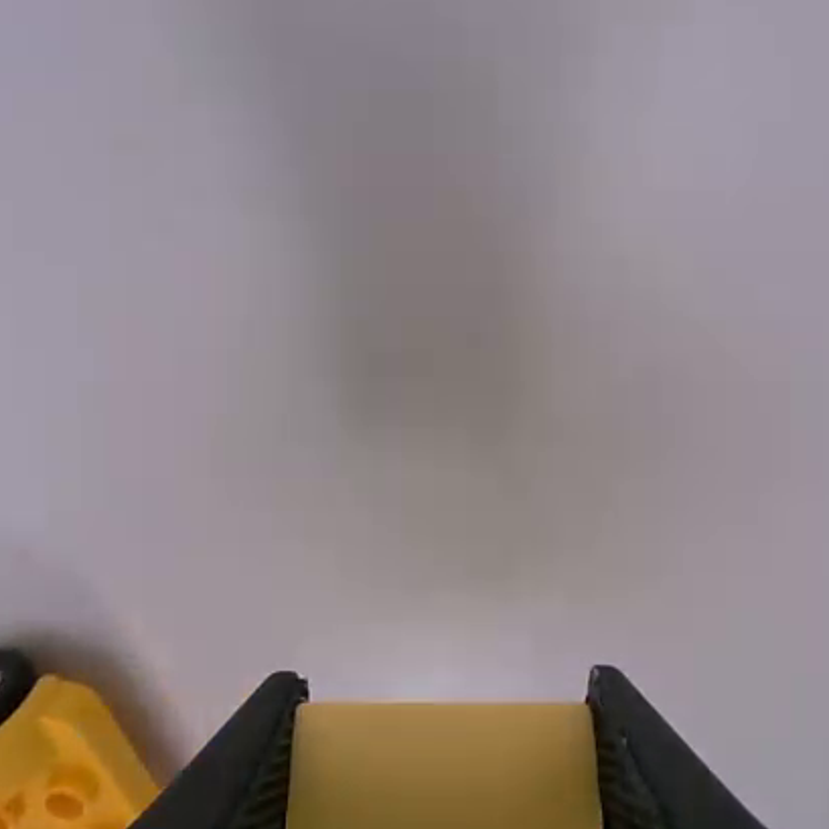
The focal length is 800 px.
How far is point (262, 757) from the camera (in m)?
0.072
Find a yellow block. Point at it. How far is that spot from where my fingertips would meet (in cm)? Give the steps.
Where the fingertips would meet: at (442, 714), depth ≈ 9.5 cm
Yellow block: at (418, 799), depth ≈ 7.9 cm
Forward = object depth - fingertip depth = 7.9 - 9.5 = -1.6 cm
Right of the fingertips ≈ -0.2 cm
Down from the fingertips ≈ 0.3 cm
Distance = √(forward² + right² + down²) = √((-1.6)² + (-0.2)² + 0.3²) = 1.6 cm
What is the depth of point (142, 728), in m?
0.171
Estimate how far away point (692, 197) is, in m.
0.124
